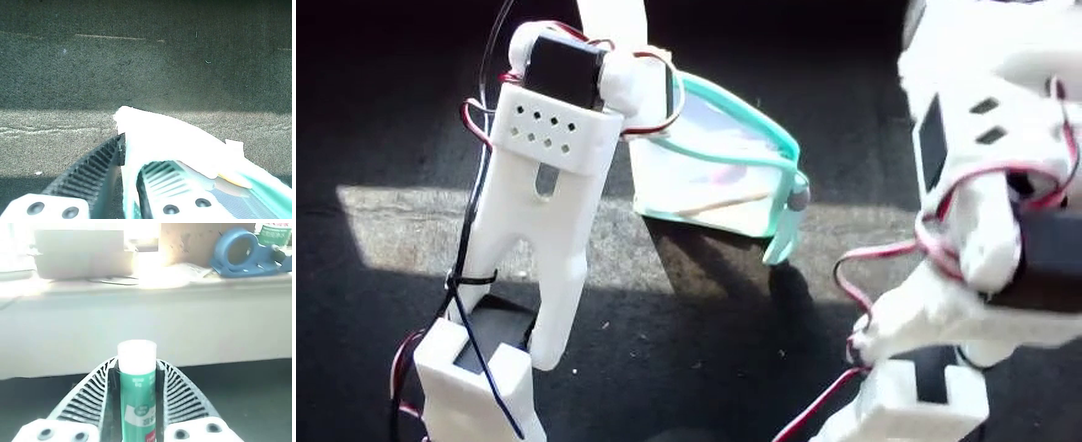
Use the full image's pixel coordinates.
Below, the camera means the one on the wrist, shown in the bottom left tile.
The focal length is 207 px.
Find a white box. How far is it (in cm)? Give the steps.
Location: (82, 253)
Edge pixels: (36, 254), (132, 254)
Span in the image = 132 - 36 = 96 px
True span ≈ 16.8 cm
Distance = focal length * true span / span in the image = 207 * 16.8 / 96 = 36.2 cm
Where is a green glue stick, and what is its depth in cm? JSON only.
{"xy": [137, 401], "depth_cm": 12.1}
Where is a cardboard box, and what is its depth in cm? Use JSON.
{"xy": [191, 241], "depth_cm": 45.1}
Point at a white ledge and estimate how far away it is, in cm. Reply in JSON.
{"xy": [146, 323], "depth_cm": 45.9}
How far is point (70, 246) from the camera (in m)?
0.365
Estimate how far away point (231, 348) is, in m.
0.516
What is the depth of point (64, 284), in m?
0.396
